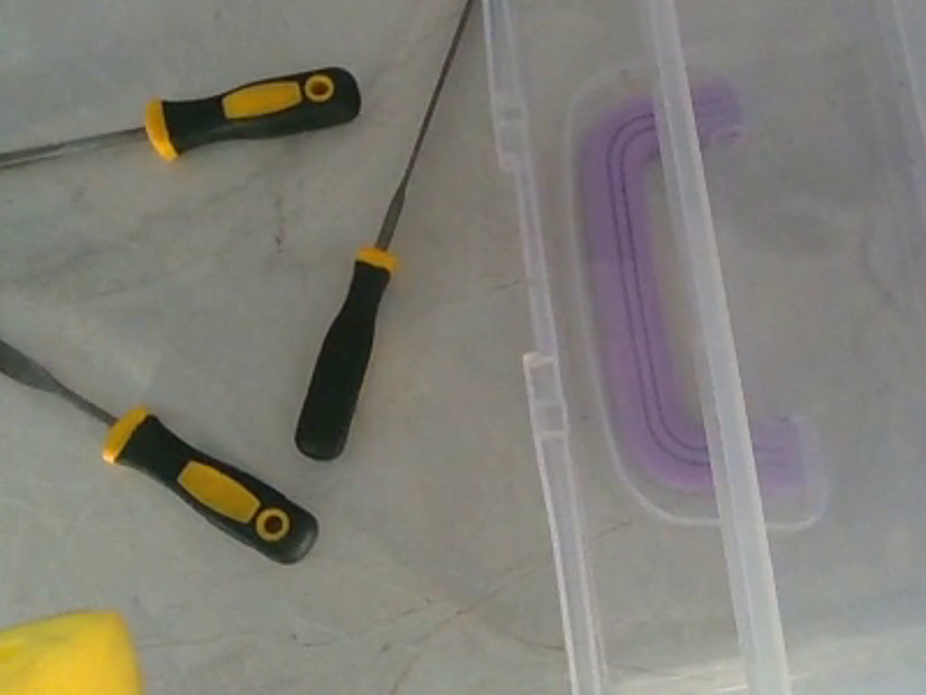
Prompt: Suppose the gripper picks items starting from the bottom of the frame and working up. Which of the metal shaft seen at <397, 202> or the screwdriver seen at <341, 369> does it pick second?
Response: the metal shaft

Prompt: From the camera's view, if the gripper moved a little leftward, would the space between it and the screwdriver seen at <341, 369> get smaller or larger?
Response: smaller

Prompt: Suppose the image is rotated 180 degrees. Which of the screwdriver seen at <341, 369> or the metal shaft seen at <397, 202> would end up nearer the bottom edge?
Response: the metal shaft

